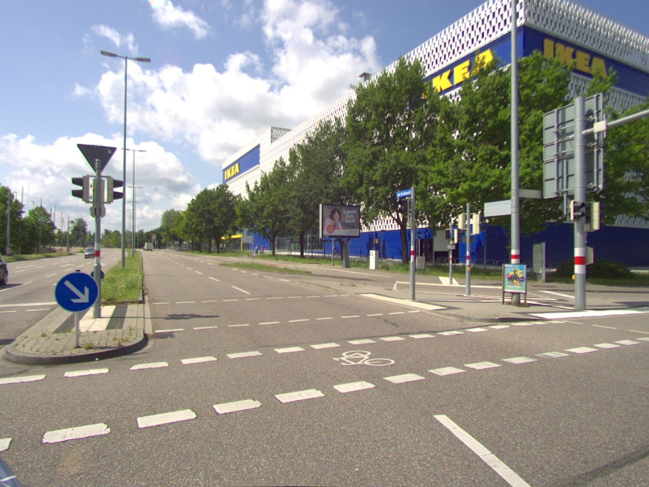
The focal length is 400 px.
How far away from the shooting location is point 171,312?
1170 cm

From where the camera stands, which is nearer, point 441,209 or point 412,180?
point 441,209

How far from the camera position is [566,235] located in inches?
1814

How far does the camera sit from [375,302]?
580 inches

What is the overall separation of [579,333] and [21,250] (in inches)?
2931

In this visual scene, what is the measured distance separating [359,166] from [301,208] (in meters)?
13.1

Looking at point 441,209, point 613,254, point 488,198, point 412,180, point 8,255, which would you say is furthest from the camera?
point 8,255

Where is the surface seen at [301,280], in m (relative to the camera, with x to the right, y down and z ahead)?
(-1.58, 2.45, 27.82)

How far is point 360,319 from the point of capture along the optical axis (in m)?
10.9

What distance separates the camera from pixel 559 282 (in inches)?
1191

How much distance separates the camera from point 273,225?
5789 centimetres

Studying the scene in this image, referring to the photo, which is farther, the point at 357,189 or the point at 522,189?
the point at 357,189

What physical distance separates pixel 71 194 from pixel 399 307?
963cm

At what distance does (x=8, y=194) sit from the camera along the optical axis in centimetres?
5952

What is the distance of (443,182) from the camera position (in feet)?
96.8

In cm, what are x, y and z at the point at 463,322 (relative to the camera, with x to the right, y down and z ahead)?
(336, 187, 1016)

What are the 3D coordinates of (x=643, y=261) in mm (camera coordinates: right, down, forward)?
(39627, 2198, 53433)

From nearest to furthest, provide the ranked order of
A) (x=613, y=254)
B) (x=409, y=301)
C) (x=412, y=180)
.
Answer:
(x=409, y=301), (x=412, y=180), (x=613, y=254)

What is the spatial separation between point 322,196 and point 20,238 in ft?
178

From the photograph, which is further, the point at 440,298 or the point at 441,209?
the point at 441,209

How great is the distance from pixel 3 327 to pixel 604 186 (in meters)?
16.7

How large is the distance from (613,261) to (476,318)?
162ft

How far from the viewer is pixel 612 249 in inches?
1983
